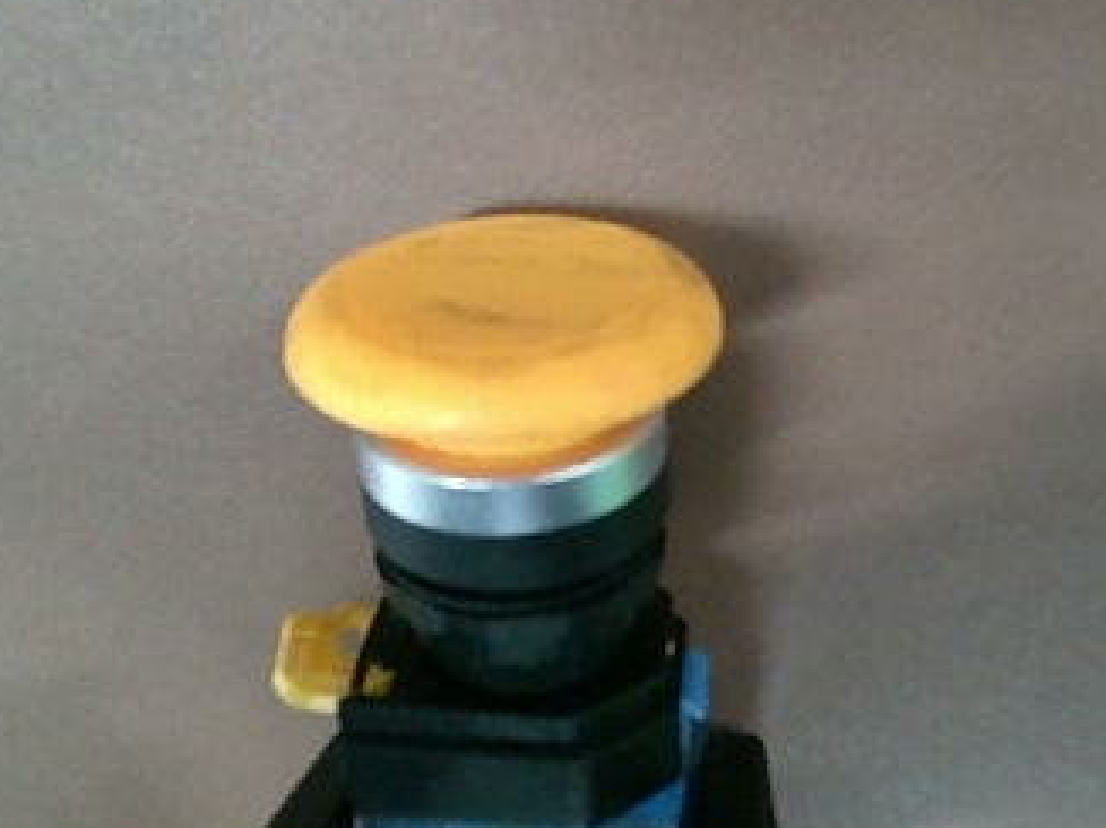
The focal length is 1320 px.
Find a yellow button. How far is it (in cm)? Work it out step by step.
Location: (497, 344)
Edge pixels: (286, 344), (720, 344)
Size in the image = 720 − 286 = 434 px
True size ≈ 3.7 cm
Depth = focal length × true size / size in the image = 1320 × 3.7 / 434 = 11.3 cm
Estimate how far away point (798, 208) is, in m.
0.13
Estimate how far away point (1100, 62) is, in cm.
12.1
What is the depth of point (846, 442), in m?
0.14
